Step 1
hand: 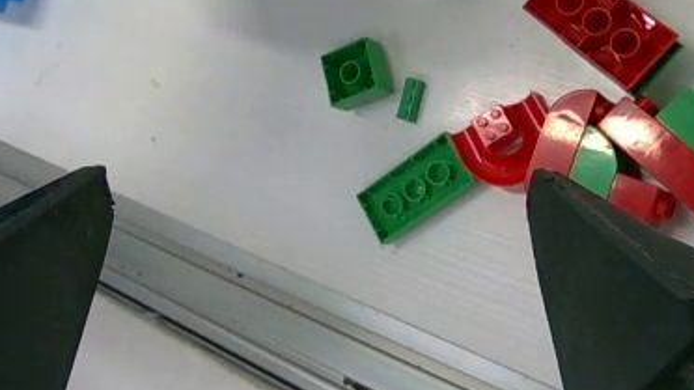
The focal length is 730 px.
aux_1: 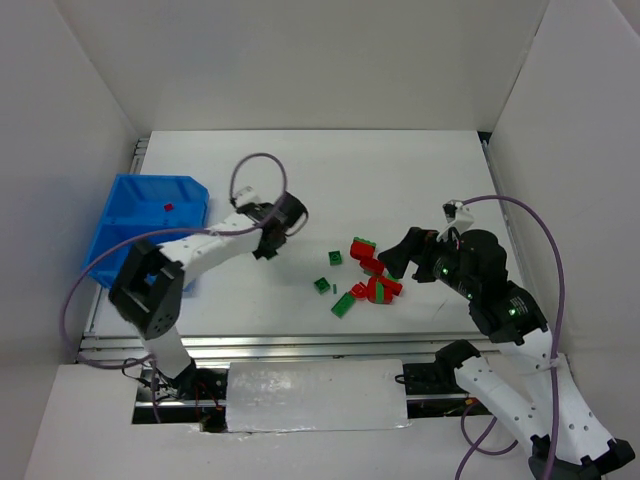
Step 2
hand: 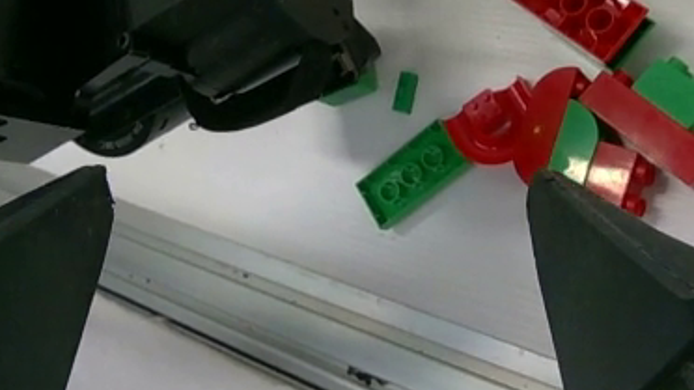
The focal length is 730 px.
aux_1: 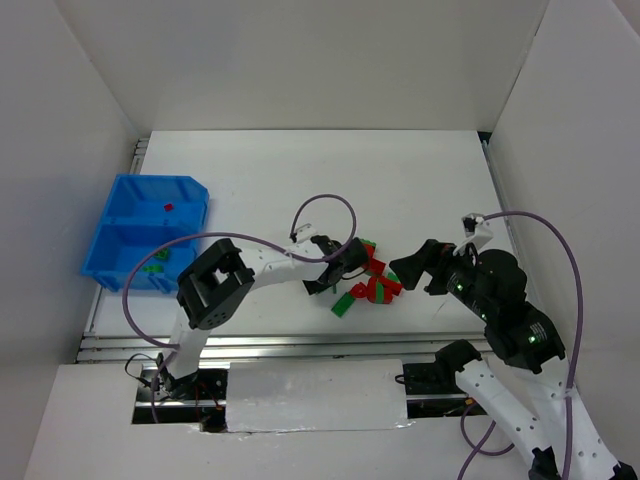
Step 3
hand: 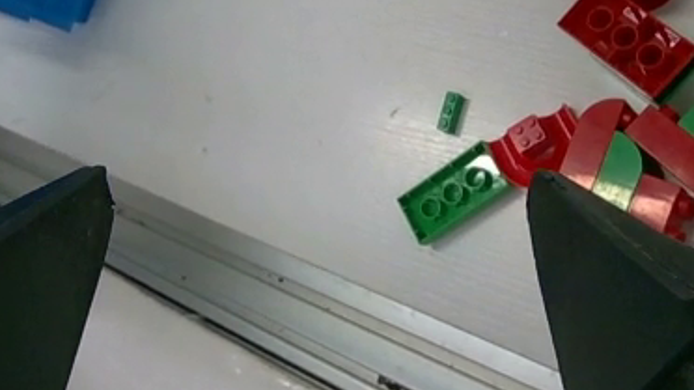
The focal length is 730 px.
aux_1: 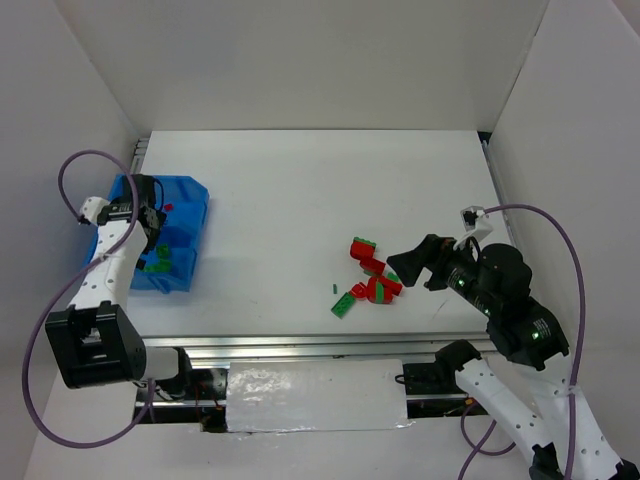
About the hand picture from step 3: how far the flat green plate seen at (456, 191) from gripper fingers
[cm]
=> 28.4 centimeters
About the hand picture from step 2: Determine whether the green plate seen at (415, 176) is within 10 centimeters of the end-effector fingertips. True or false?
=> false
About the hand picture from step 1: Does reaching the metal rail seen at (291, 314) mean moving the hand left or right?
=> left
